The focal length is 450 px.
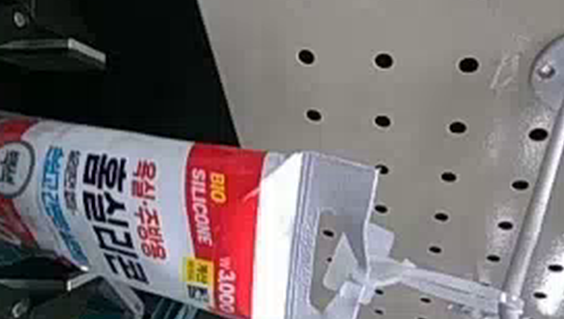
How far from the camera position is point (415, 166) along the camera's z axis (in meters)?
0.20

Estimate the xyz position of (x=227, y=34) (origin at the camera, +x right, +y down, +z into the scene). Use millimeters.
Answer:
(-21, -49, 175)

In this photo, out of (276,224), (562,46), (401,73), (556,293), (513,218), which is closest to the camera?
(276,224)

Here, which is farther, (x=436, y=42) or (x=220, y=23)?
(x=220, y=23)

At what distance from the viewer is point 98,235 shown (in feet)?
0.40

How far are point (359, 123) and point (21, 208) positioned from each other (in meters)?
0.12

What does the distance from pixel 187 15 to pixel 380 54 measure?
7.7 cm

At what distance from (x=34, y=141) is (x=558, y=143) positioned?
0.493ft

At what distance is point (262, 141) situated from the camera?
0.701 feet

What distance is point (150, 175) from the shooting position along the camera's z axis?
116mm

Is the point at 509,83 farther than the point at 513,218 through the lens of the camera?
No

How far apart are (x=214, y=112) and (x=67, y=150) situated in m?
0.09

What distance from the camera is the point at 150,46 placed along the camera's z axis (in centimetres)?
19.5

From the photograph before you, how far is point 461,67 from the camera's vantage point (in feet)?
0.51

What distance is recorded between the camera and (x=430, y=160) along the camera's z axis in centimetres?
19.1

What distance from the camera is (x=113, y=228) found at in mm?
119

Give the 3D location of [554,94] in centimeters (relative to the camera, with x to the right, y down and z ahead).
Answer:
(9.3, -2.2, 14.9)

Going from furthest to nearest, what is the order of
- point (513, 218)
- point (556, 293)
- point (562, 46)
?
1. point (556, 293)
2. point (513, 218)
3. point (562, 46)

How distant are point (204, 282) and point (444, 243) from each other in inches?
6.12

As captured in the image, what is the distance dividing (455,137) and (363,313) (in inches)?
7.10

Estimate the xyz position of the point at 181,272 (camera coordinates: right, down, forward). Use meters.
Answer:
(-0.026, 0.029, 0.116)

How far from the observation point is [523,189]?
187 millimetres

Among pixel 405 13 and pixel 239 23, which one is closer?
pixel 405 13
